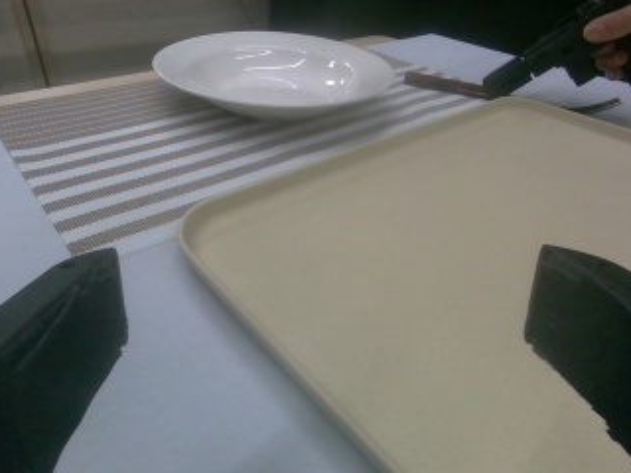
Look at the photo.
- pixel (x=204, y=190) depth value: 27.0 cm.
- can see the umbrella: False.
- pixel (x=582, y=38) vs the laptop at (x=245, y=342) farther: No laptop in this image.
